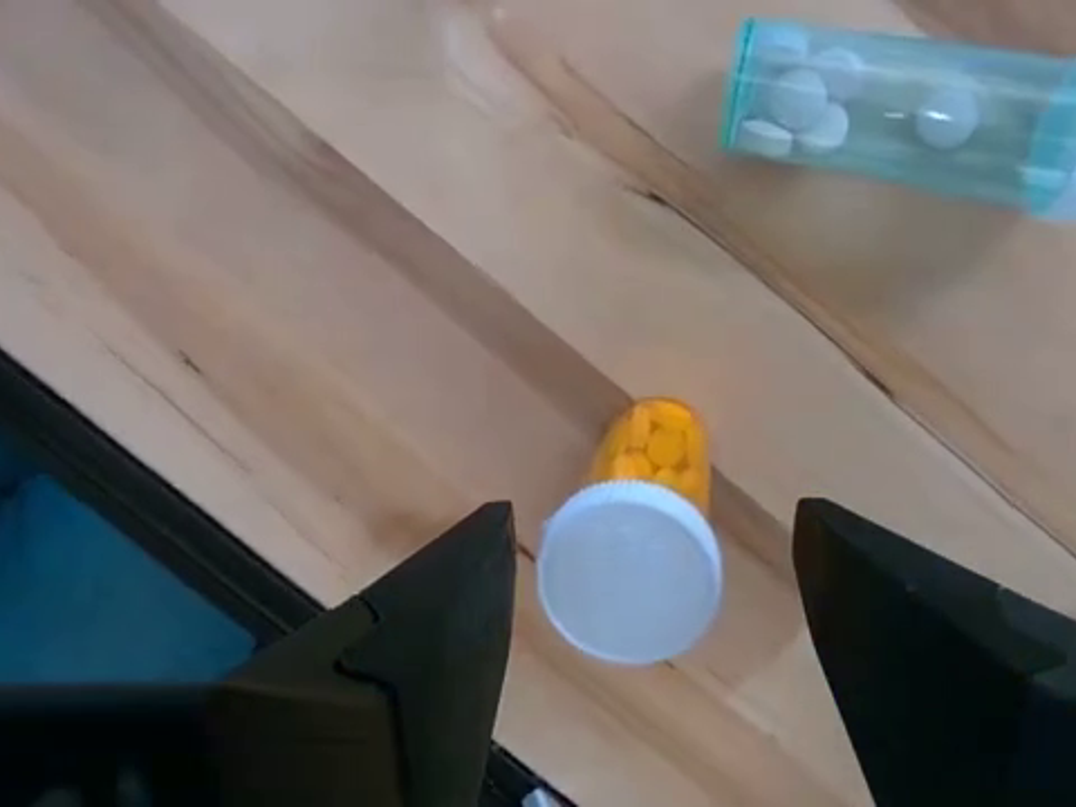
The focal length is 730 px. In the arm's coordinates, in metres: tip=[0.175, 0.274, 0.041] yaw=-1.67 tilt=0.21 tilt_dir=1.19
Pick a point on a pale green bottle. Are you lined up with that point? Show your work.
Pale green bottle: pixel (920, 101)
Where the gripper would land: (663, 529)
Offset right in the image ≈ 0.038 m
Offset up in the image ≈ 0.063 m
Image right, in the arm's axes = (cos(yaw), sin(yaw)) = (cos(-1.67), sin(-1.67)) = (-0.099, -0.995)
Image up, in the arm's axes = (-sin(yaw), cos(yaw)) = (0.995, -0.099)
Move = offset right × image right + offset up × image up = 0.038 × (-0.099, -0.995) + 0.063 × (0.995, -0.099) = (0.059, -0.044) m
Target = tip + move = (0.175, 0.274) + (0.059, -0.044) = (0.234, 0.230) m
Distance to move = √(0.059² + (-0.044)²) = 0.074 m
Lined up (within 0.02 m)? 0.074 ≥ 0.02, so no
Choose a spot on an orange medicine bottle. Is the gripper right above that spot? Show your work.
Orange medicine bottle: pixel (639, 539)
Where the gripper would land: (663, 529)
Offset right in the image ≈ -0.003 m
Offset up in the image ≈ 0.002 m
Image right, in the arm's axes = (cos(yaw), sin(yaw)) = (cos(-1.67), sin(-1.67)) = (-0.099, -0.995)
Image up, in the arm's axes = (-sin(yaw), cos(yaw)) = (0.995, -0.099)
Move = offset right × image right + offset up × image up = -0.003 × (-0.099, -0.995) + 0.002 × (0.995, -0.099) = (0.002, 0.003) m
Target = tip + move = (0.175, 0.274) + (0.002, 0.003) = (0.177, 0.277) m
Distance to move = √(0.002² + 0.003²) = 0.004 m
Lined up (within 0.02 m)? 0.004 < 0.02, so yes
